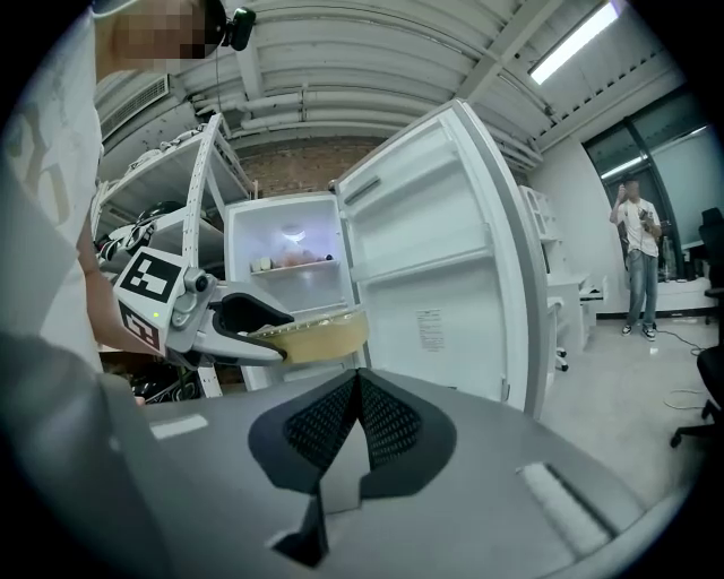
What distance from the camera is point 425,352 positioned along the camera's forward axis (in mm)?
411

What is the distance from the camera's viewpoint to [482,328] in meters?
0.318

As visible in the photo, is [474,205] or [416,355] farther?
[416,355]

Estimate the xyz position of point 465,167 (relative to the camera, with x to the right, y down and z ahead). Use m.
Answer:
(0.220, -0.253, 0.288)

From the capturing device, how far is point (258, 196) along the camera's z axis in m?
1.105

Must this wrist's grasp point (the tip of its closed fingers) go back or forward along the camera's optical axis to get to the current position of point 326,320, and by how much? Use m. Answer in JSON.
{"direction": "forward", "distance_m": 0.061}

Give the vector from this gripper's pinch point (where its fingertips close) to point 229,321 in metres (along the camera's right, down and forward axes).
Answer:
(-0.171, -0.006, 0.085)

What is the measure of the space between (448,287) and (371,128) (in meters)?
1.779

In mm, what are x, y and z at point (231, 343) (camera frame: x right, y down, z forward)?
(-137, 60, 148)

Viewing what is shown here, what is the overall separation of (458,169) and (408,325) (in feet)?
1.313

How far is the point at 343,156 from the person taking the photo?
1.291 metres

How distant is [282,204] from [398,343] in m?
0.650

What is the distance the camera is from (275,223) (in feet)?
2.316

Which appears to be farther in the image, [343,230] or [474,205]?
[343,230]

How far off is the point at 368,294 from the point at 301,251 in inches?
16.46

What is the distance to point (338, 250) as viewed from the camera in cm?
76.4

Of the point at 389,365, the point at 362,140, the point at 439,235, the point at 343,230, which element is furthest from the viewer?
the point at 362,140

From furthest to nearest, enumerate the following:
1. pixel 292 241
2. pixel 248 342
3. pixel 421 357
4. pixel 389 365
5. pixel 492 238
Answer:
1. pixel 292 241
2. pixel 389 365
3. pixel 421 357
4. pixel 492 238
5. pixel 248 342

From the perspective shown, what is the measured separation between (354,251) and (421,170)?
0.296 metres

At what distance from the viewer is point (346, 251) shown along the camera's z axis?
1.856ft

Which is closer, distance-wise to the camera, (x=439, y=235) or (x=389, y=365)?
(x=439, y=235)

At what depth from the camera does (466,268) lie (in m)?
0.333

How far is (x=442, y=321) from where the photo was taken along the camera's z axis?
0.379 m

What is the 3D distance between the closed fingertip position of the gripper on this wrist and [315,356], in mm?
84

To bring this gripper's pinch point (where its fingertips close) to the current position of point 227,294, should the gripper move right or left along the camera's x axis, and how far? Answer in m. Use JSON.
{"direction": "left", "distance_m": 0.161}

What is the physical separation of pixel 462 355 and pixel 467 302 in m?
0.126

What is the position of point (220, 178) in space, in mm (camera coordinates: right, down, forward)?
(-798, -609, 694)
